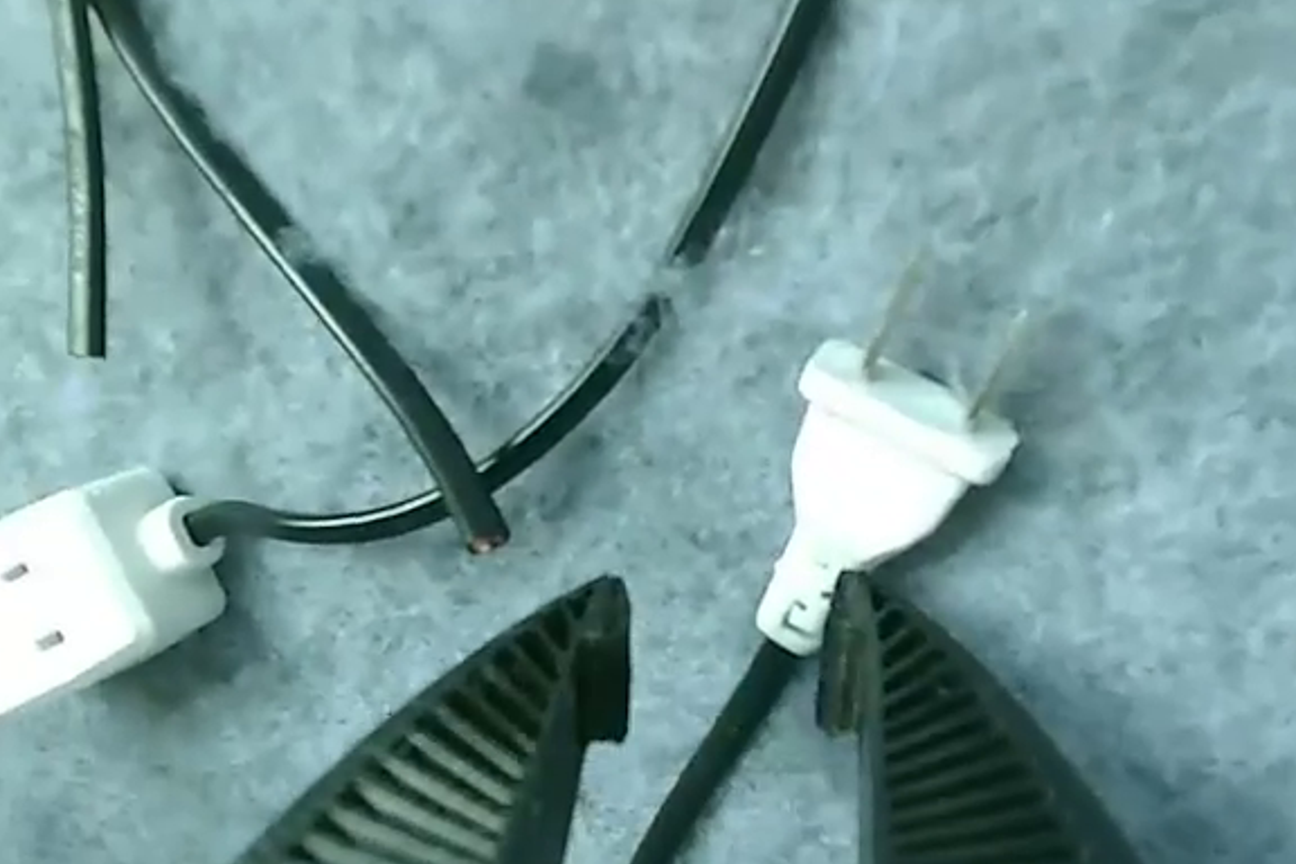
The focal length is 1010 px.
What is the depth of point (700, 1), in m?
0.113
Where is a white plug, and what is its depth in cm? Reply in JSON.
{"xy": [86, 579], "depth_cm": 15.0}
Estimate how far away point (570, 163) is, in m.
0.124
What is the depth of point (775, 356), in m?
0.122
